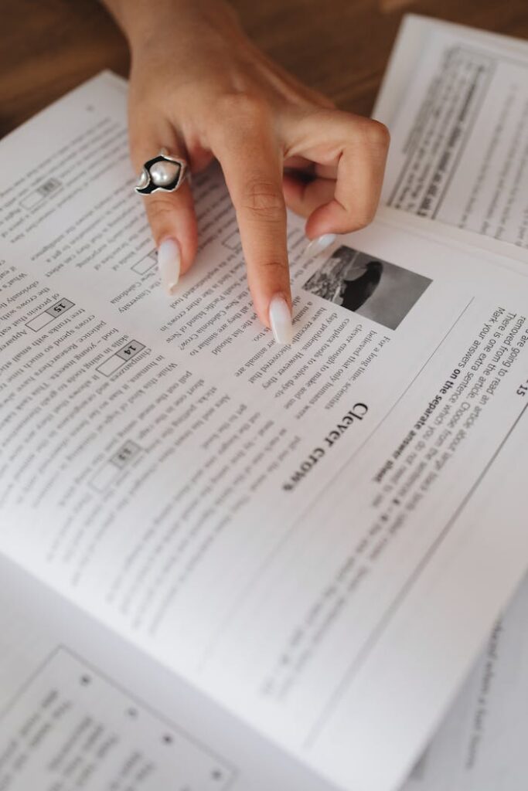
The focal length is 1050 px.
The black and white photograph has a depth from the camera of 372 mm.
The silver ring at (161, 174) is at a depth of 385 mm.
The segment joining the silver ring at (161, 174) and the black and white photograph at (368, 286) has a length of 87 mm.
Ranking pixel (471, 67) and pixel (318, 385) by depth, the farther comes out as pixel (471, 67).
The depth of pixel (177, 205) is 380 mm.
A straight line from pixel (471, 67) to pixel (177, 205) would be 155 mm long.
